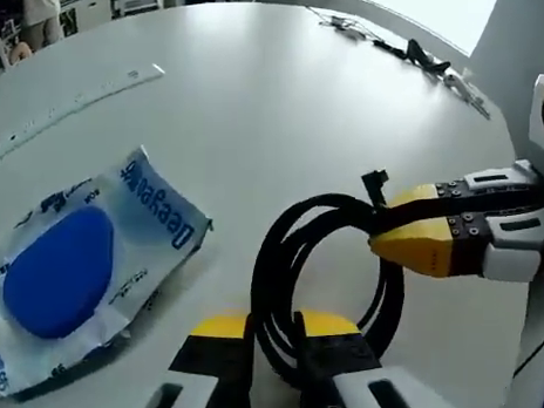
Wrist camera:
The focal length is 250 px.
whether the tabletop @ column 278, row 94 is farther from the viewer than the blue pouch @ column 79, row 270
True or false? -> true
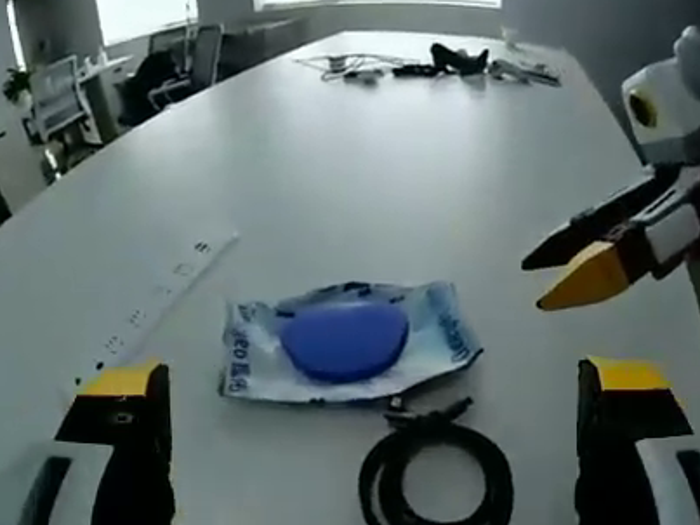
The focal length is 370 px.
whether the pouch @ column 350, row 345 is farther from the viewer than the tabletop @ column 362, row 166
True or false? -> false
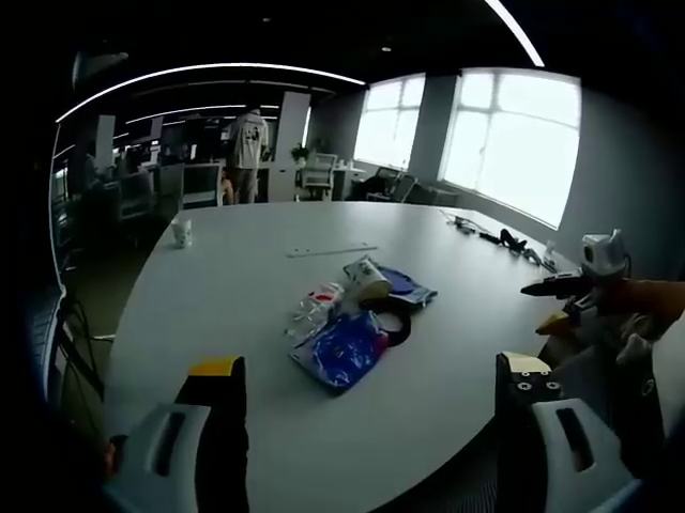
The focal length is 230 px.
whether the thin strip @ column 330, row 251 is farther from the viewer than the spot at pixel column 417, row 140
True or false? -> false
